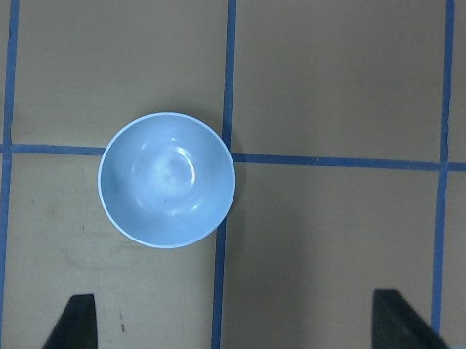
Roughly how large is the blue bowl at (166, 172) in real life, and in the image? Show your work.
Physical size ≈ 13.8 cm
Opposite edges: (98, 180), (234, 180)
Apparent size = 234 - 98 = 136 px
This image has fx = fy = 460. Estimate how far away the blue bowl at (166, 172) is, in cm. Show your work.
Depth = focal length × physical size / apparent size = 460 × 13.8 / 136 = 46.7 cm
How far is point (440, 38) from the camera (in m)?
0.491
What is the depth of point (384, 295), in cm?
13.4
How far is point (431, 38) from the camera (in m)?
0.491
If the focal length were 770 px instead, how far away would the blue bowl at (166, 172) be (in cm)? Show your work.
Depth = focal length × physical size / apparent size = 770 × 13.8 / 136 = 78.1 cm
